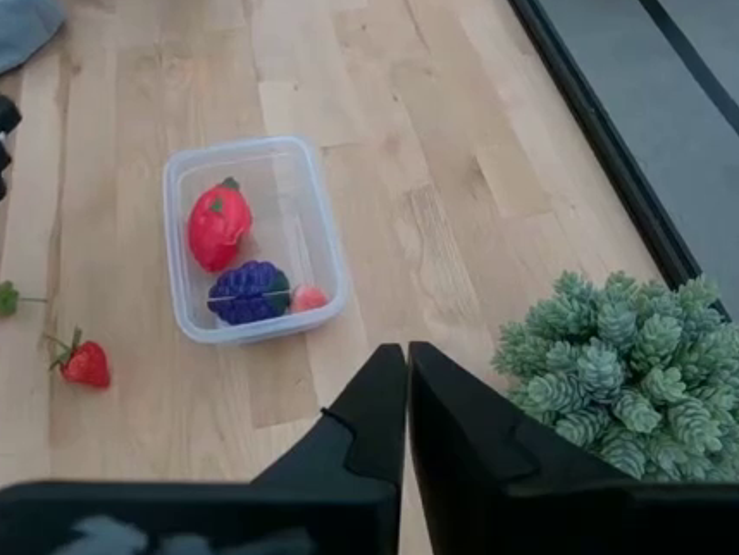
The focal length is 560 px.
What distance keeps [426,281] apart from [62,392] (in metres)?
0.287

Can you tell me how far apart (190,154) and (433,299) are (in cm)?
22.8

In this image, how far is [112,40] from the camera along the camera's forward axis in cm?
58.3

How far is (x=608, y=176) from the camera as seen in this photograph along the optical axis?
0.516 metres

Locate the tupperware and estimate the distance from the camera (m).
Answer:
(254, 240), 0.467 m

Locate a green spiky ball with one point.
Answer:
(641,380)

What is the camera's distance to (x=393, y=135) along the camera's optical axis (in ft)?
1.748

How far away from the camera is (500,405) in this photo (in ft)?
0.254

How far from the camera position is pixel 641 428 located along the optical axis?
0.919 ft

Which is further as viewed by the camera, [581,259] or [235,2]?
[235,2]

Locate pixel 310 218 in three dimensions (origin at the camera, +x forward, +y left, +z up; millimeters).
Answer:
(479, 51, 51)

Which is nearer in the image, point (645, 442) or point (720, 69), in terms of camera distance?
point (645, 442)

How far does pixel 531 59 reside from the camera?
59.4cm

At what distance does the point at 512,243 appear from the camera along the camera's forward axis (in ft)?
1.571

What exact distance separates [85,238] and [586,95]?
1.588ft

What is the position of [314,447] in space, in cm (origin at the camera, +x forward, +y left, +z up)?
(6.4, 0.6, -2.0)

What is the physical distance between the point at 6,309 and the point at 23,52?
29.7 centimetres

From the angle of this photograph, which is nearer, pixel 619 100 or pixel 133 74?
pixel 133 74

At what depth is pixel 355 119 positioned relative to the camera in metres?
0.541
